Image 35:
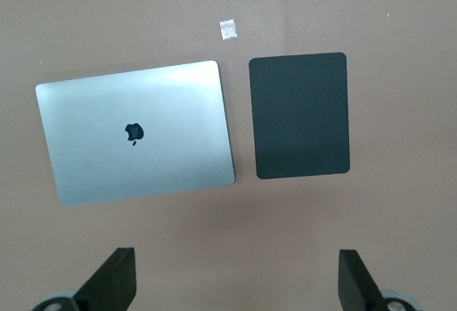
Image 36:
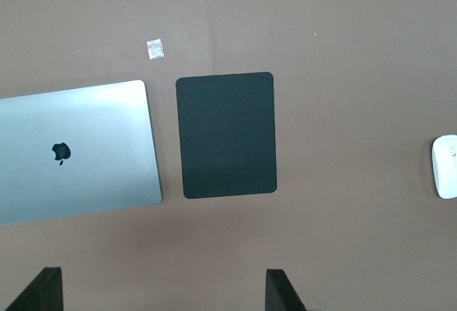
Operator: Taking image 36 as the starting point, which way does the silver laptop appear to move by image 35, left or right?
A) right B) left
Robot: A) right
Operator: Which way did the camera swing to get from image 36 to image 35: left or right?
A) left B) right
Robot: A) left
